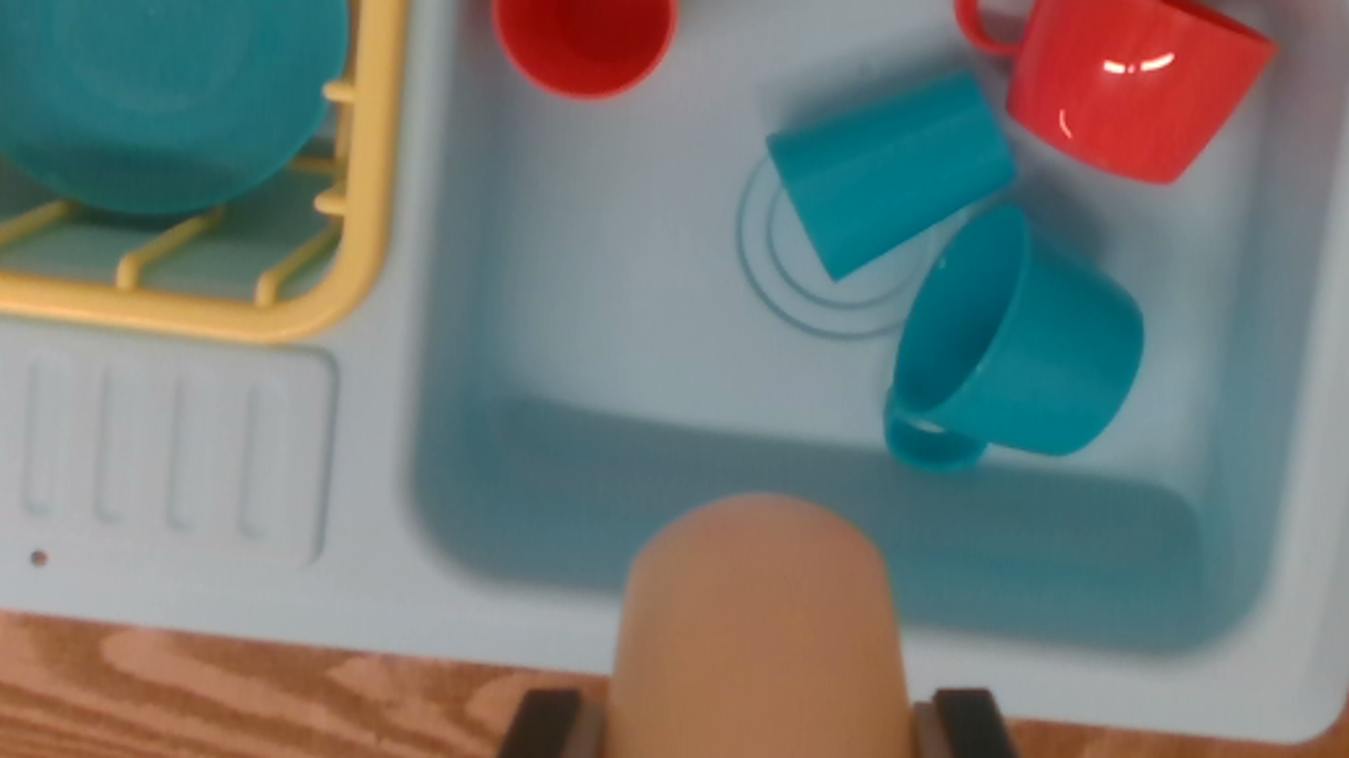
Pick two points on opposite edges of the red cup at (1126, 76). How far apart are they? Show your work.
True size ≈ 7.3 cm
Edges: (957, 1), (1226, 120)
Size in the image = √((1226 - 957)² + (120 - 1)²) = 294 px
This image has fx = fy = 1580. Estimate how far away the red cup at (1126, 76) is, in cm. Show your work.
Depth = focal length · true size / size in the image = 1580 · 7.3 / 294 = 39.2 cm
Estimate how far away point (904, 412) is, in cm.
39.1
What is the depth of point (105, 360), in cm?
35.4
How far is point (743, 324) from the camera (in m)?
0.418
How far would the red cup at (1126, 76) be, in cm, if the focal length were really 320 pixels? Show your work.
Depth = focal length · true size / size in the image = 320 · 7.3 / 294 = 7.9 cm
